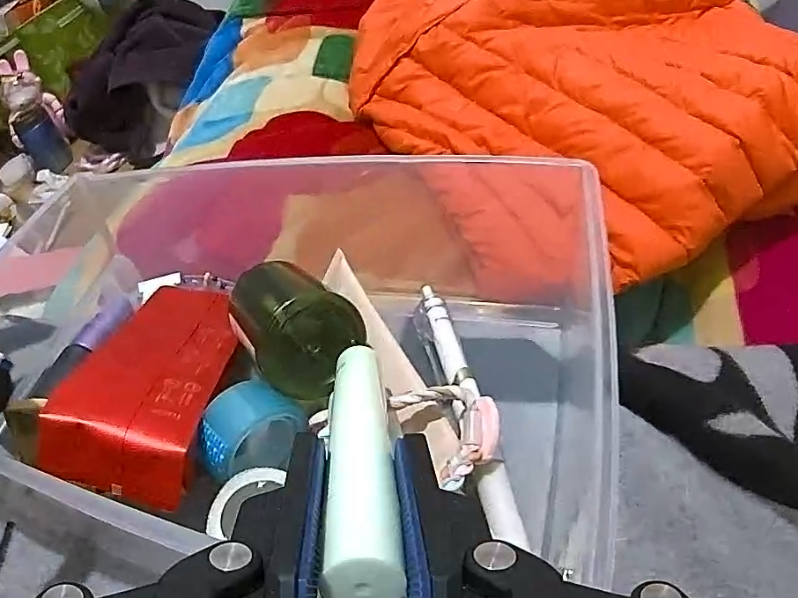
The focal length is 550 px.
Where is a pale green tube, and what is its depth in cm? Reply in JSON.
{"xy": [365, 579], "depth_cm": 8.5}
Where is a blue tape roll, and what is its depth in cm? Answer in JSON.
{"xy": [253, 424], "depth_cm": 17.3}
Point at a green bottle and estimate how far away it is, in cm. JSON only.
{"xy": [297, 324], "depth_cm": 18.2}
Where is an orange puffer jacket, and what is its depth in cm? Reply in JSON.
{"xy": [634, 65], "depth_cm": 34.5}
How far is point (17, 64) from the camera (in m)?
0.92
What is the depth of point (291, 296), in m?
0.19
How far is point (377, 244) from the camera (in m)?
0.23
